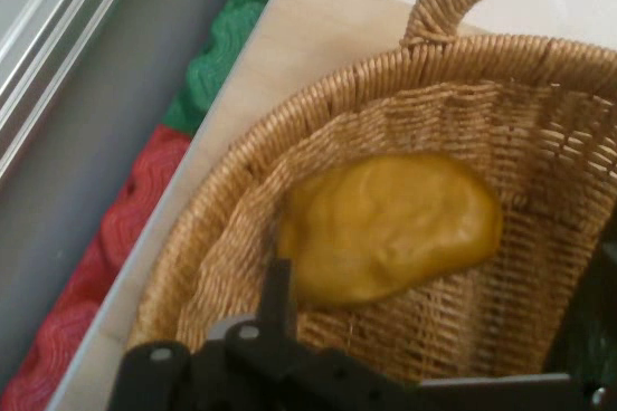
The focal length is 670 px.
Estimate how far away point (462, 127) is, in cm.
30.3
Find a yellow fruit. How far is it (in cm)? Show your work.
Location: (376, 226)
Endpoints: (365, 160), (408, 287)
Span in pixels = sqrt((408 - 365)^2 + (287 - 160)^2) = 134 px
True span: about 5.1 cm
Distance from the camera = focal length * true span / span in pixels = 670 * 5.1 / 134 = 25.5 cm
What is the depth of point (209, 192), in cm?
24.5
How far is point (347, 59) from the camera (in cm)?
34.9
